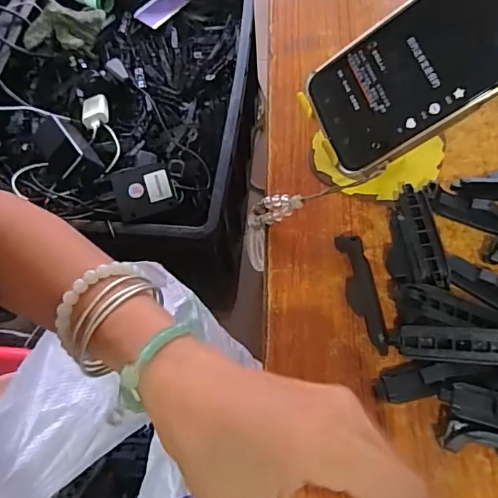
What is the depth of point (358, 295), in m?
0.29
